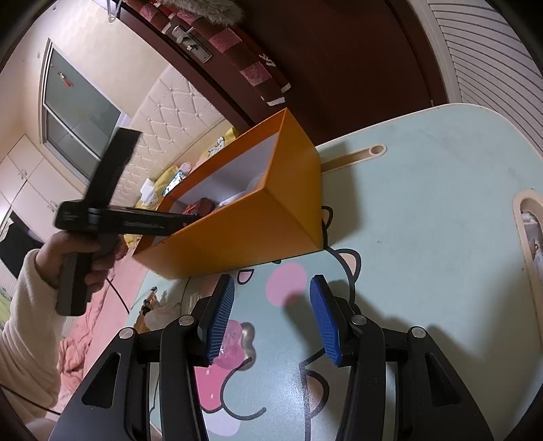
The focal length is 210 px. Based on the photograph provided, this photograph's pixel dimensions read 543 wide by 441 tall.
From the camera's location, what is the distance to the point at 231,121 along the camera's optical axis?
730 millimetres

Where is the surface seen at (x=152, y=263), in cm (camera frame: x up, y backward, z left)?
(-4.6, -23.3, 14.9)

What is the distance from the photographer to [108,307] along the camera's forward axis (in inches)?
33.91

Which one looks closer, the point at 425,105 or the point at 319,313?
the point at 319,313

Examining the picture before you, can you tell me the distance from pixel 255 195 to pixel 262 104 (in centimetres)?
69.2

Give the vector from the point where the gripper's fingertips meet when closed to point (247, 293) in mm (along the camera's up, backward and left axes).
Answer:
(-19, -40, 20)

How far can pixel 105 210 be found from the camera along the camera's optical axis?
0.14 meters

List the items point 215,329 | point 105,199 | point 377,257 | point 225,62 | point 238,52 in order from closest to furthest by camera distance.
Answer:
point 215,329 → point 377,257 → point 105,199 → point 238,52 → point 225,62

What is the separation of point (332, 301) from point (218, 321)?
0.05 meters

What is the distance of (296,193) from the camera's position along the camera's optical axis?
5.49 inches

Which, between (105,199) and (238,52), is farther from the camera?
(238,52)

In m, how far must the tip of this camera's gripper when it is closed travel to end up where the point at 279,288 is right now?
0.03

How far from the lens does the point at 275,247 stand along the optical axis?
155mm

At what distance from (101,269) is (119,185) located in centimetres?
145.9

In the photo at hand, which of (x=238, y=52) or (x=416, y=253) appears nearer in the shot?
(x=416, y=253)

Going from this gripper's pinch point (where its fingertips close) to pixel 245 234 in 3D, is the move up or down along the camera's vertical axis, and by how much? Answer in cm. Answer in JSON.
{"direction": "up", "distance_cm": 3.1}

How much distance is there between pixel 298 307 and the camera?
0.13 metres

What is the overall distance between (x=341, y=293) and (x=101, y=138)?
1.53 meters

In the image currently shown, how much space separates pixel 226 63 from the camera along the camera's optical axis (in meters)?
0.54

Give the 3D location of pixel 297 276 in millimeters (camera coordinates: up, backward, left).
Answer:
(-36, -148, -20)

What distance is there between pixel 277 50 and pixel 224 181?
0.54 meters

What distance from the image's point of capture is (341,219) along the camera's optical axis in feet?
0.50

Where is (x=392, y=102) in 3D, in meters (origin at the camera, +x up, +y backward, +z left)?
(0.424, -0.527, -0.418)

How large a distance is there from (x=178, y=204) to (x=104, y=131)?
1.18 meters

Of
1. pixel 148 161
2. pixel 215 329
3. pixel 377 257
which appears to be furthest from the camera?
pixel 148 161

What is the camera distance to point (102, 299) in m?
1.07

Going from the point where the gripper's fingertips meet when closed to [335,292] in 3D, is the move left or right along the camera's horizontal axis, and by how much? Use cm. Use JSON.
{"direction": "right", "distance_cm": 3.9}
